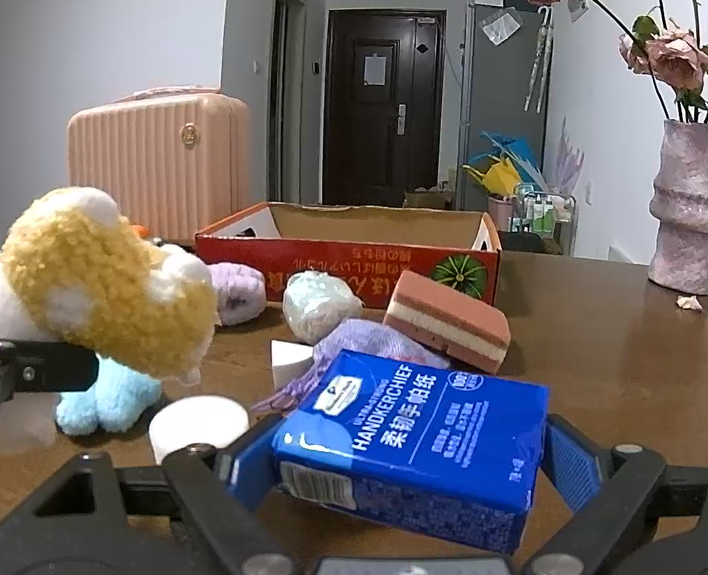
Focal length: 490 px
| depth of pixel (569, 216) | 202 cm. |
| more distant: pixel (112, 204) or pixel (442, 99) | Pixel (442, 99). |
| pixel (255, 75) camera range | 325 cm. |
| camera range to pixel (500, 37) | 276 cm. |
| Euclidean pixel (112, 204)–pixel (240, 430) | 14 cm. |
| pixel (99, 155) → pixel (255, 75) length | 287 cm. |
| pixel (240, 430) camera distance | 26 cm. |
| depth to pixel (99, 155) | 70 cm. |
